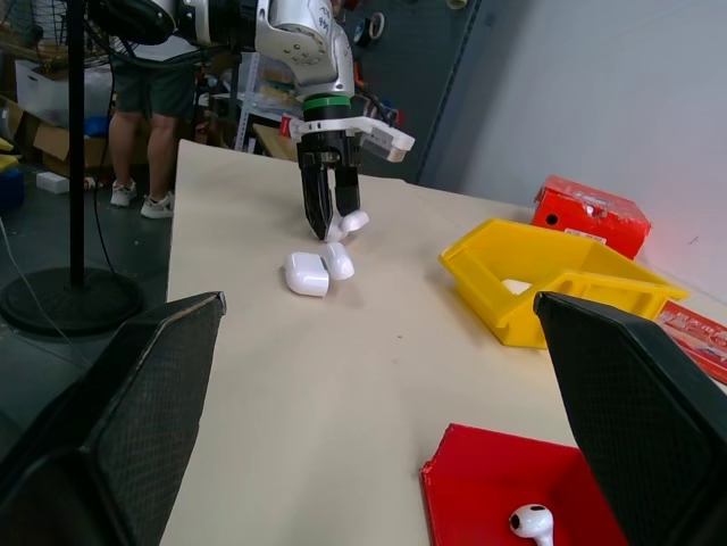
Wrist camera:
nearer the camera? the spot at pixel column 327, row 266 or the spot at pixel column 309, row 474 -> spot at pixel column 309, row 474
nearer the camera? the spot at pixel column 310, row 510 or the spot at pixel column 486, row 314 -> spot at pixel column 310, row 510
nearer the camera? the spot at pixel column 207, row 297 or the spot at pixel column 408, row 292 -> spot at pixel column 207, row 297
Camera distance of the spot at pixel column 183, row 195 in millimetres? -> 519
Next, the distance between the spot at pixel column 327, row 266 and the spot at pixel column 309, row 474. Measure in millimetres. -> 205
